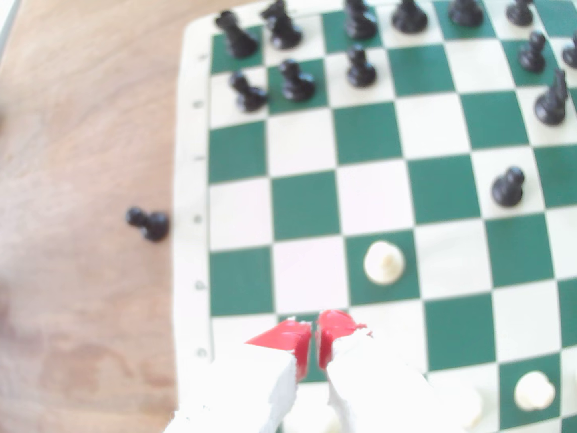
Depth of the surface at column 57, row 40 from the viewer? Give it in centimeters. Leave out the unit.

36.0

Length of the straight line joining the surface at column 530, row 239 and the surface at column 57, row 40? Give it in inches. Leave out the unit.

15.2

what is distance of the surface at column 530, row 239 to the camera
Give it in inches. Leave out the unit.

8.9

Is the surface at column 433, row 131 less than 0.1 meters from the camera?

Nope.

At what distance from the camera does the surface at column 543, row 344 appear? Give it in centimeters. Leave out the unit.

21.0

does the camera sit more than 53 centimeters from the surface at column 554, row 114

Nope.

